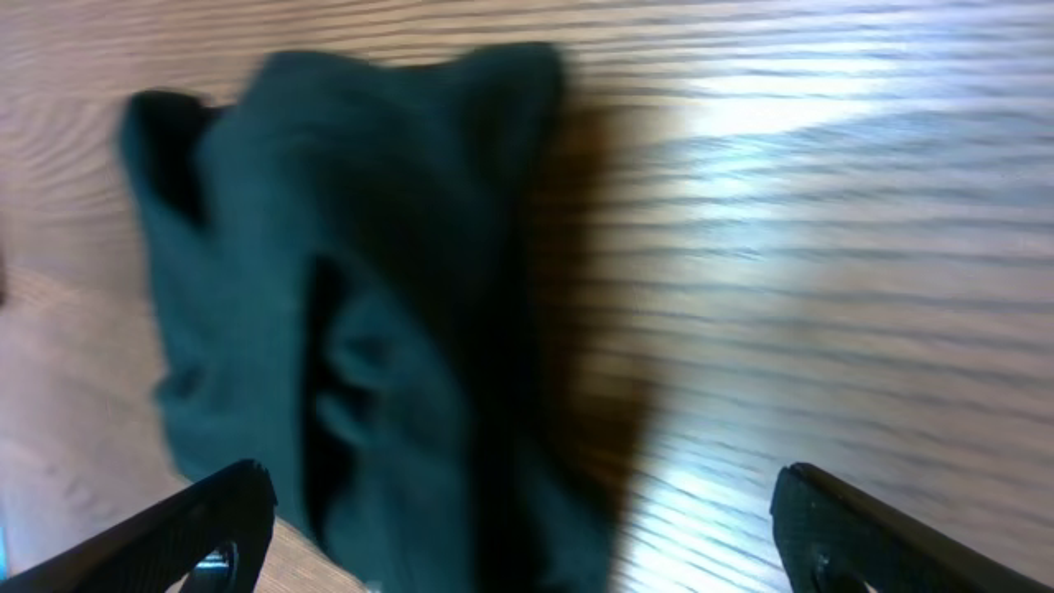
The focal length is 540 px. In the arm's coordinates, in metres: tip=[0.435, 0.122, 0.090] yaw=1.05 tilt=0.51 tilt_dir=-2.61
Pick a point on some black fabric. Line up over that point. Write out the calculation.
Black fabric: at (331, 191)
Going straight down, the gripper lands at: (652, 348)
Offset right in the image ≈ -0.063 m
Offset up in the image ≈ 0.053 m
Image right, in the arm's axes = (cos(yaw), sin(yaw)) = (cos(1.05), sin(1.05)) = (0.498, 0.867)
Image up, in the arm's axes = (-sin(yaw), cos(yaw)) = (-0.867, 0.498)
Move = offset right × image right + offset up × image up = -0.063 × (0.498, 0.867) + 0.053 × (-0.867, 0.498) = (-0.077, -0.028) m
New position = tip + move = (0.435, 0.122) + (-0.077, -0.028) = (0.358, 0.094) m
Distance to move = √((-0.077)² + (-0.028)²) = 0.082 m
Already lined up (within 0.02 m)? 0.082 ≥ 0.02, so no
